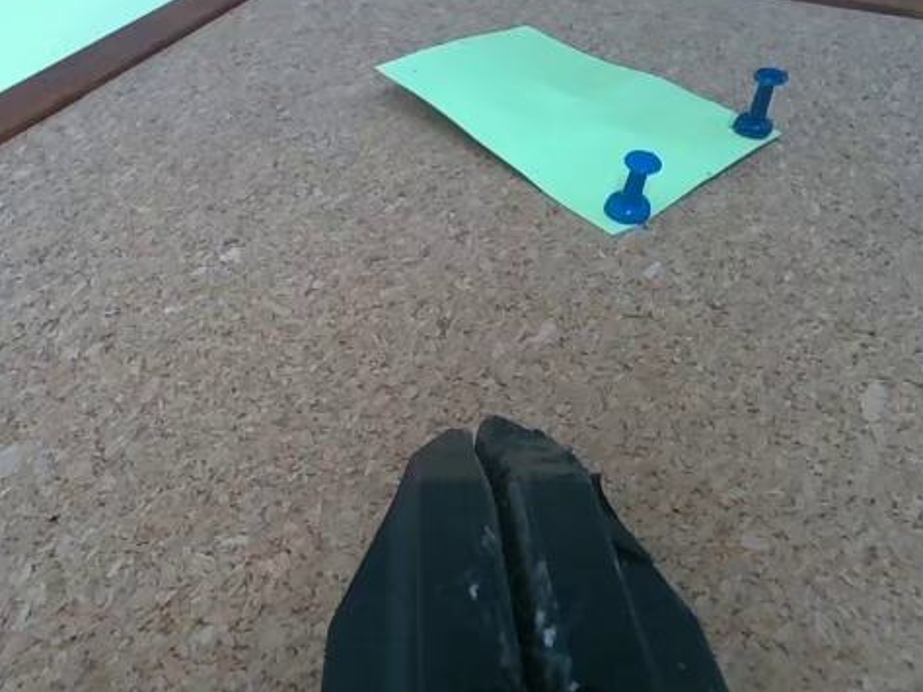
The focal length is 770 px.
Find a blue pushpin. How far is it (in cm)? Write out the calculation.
Location: (626, 205)
Edge pixels: (623, 223), (646, 153)
Apparent span = √((646 − 623)² + (223 − 153)²) = 74 px
True span ≈ 1.3 cm
Distance = focal length × true span ÷ apparent span = 770 × 1.3 ÷ 74 = 13.5 cm
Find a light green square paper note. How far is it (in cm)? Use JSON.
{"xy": [557, 110], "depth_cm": 17.3}
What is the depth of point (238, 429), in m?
0.116
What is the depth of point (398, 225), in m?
0.148
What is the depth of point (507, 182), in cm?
15.6
